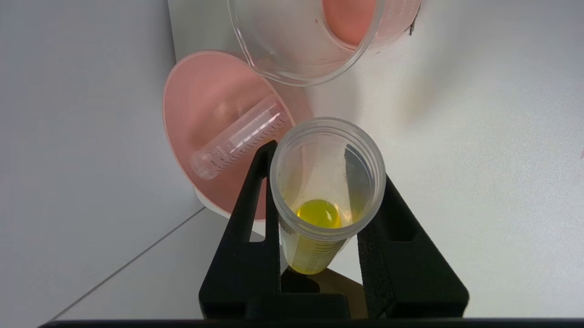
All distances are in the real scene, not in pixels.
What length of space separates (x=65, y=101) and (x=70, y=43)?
0.159 feet

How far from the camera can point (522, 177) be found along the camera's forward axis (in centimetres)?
21.2

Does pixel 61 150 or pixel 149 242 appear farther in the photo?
pixel 149 242

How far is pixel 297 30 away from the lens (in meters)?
0.204

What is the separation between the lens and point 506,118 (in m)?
0.202

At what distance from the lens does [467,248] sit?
259 mm

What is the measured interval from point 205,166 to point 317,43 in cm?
14.8

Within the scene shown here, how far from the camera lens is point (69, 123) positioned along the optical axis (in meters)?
0.261

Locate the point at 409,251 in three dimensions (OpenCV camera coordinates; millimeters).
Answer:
(30, 23, 74)

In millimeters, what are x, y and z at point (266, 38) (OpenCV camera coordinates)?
(-13, -71, 170)

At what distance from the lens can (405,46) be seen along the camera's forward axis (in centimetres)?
21.5

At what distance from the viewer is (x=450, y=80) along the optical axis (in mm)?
210

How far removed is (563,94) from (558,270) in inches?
5.51

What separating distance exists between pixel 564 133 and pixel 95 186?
0.393 meters

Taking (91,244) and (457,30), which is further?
(91,244)

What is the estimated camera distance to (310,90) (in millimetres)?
274

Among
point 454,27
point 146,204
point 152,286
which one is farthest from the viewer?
point 152,286
